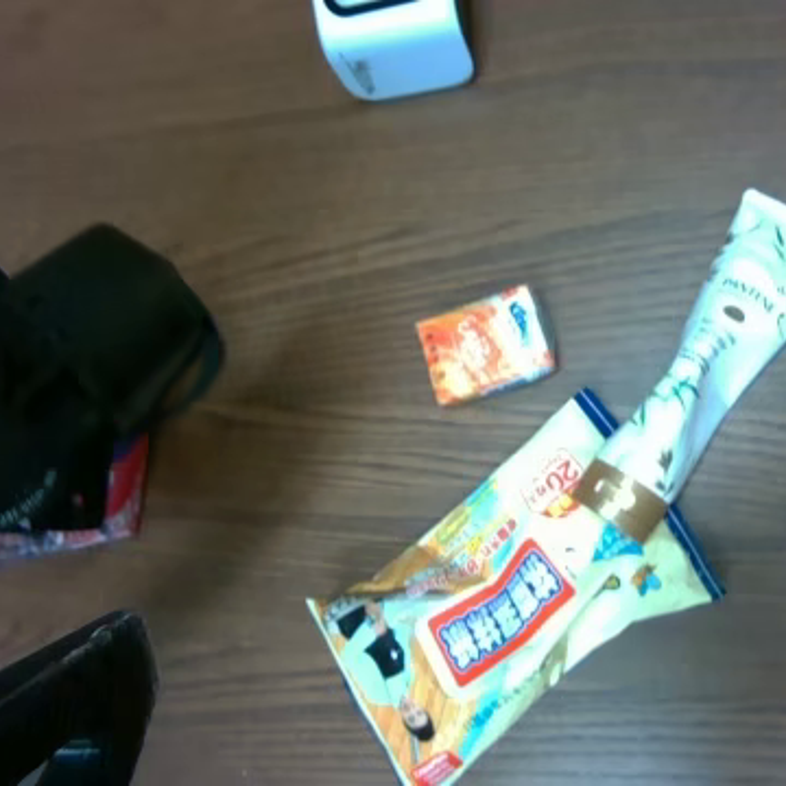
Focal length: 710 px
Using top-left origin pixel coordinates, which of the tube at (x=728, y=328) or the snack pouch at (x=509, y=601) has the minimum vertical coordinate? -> the tube
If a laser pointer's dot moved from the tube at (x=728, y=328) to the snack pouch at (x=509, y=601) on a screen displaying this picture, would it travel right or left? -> left
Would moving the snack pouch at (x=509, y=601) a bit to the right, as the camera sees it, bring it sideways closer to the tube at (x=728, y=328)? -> yes
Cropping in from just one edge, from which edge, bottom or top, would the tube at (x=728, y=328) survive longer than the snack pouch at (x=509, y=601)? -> bottom
